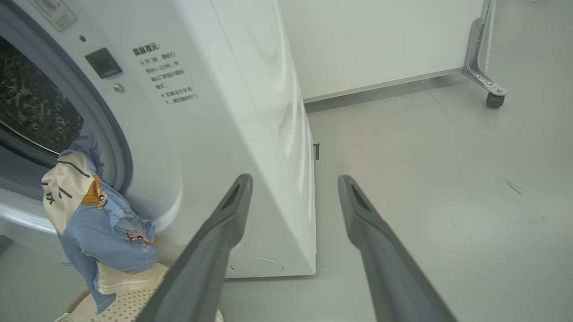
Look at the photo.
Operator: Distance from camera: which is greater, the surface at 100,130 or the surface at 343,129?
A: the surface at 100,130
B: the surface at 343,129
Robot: B: the surface at 343,129
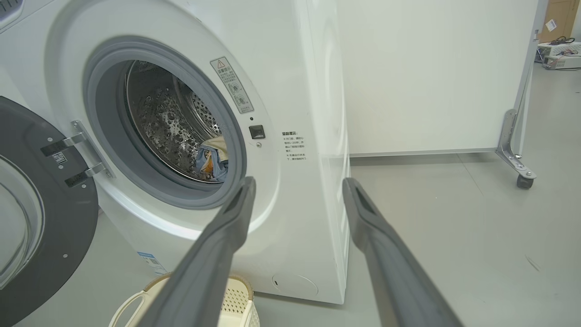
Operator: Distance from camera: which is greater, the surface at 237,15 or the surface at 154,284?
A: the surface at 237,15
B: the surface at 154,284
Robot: B: the surface at 154,284
